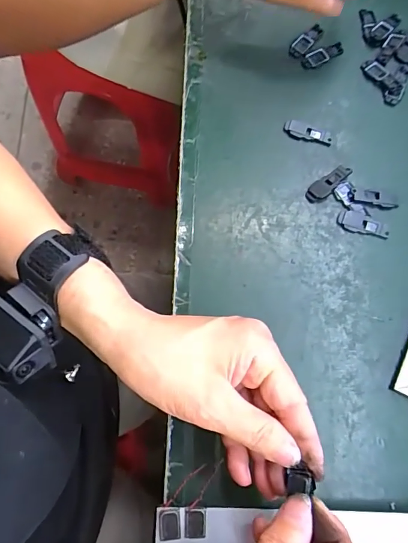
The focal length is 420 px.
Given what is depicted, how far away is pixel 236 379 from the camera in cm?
23.0

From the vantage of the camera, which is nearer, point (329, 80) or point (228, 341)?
point (228, 341)

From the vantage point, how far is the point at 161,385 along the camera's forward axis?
0.724 feet

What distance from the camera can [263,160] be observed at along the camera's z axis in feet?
1.135

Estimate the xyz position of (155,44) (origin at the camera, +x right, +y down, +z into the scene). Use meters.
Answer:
(-0.071, -0.331, 0.607)

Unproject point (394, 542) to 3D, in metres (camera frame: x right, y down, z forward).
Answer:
(0.120, 0.171, 0.263)

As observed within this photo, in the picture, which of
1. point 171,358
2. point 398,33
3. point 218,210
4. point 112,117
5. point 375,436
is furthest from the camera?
point 112,117

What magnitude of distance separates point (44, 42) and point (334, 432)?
1.427ft

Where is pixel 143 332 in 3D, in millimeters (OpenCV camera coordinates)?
(-33, 34, 228)

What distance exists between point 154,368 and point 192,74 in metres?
0.268

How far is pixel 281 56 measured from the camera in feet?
1.232

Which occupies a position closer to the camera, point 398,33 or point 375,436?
point 375,436

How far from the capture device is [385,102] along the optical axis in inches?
14.24

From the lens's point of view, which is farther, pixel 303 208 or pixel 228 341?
pixel 303 208

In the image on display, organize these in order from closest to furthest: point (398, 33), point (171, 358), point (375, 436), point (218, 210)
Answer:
1. point (171, 358)
2. point (375, 436)
3. point (218, 210)
4. point (398, 33)

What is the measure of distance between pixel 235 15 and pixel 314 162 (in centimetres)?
16.0

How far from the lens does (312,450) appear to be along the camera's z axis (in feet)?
0.747

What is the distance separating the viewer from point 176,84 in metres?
0.671

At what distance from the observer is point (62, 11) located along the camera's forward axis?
14.98 inches

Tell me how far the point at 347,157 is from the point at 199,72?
0.149 metres

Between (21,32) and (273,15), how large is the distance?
0.239 m

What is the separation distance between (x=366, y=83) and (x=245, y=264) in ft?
0.655

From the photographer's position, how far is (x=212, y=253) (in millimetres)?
325
